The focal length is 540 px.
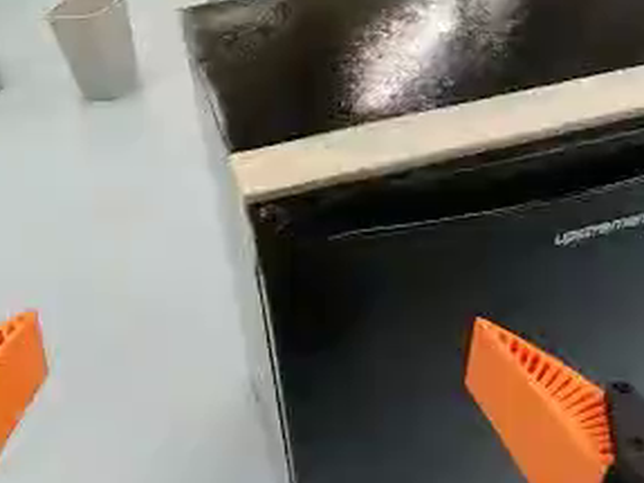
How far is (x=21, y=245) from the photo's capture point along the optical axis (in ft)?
4.967

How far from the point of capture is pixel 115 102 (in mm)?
2174

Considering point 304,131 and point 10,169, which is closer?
point 304,131

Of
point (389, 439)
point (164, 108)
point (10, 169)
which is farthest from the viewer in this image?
point (164, 108)

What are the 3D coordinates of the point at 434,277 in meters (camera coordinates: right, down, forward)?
(0.075, 0.023, 0.375)

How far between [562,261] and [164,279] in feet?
3.797

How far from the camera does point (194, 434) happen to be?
42.46 inches

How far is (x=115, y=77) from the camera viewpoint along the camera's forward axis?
2.155 meters

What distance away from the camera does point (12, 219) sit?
160.3 centimetres

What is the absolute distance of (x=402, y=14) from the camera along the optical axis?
541mm

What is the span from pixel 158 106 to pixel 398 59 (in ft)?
6.117

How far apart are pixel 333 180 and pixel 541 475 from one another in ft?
0.730

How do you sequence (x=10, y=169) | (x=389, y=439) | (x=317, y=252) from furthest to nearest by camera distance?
(x=10, y=169)
(x=389, y=439)
(x=317, y=252)

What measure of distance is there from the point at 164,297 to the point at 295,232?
1.108 m

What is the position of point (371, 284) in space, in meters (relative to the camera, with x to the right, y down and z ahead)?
(0.032, 0.027, 0.362)

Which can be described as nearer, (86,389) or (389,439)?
(389,439)

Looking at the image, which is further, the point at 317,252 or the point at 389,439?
the point at 389,439

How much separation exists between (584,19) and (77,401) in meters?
1.132

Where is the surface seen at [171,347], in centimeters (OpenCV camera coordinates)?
(-35.1, 24.5, 123.5)

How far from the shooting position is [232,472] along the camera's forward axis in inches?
40.24

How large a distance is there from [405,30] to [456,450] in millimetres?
413

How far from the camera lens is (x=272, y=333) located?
1.246 ft

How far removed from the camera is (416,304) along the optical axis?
1.276 feet
